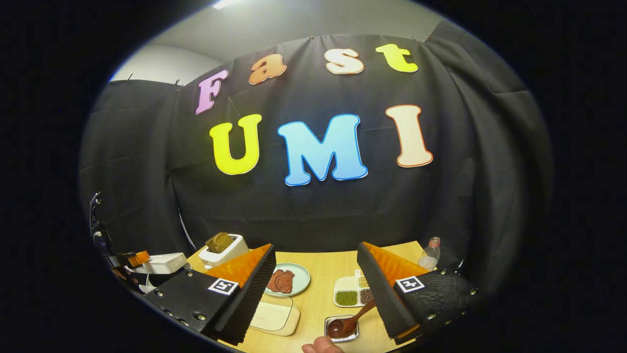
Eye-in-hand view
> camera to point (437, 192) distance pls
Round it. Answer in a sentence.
From where the picture was taken, point (437, 192) is about 52 centimetres away.
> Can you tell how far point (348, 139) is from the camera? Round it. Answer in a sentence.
From the lens, point (348, 139) is about 59 centimetres away.
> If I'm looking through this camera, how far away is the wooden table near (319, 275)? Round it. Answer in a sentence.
The camera sees the wooden table near (319, 275) at a depth of 47 centimetres.
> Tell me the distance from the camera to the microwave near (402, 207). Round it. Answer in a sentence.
I'd need a view that shows the microwave, and this one doesn't.
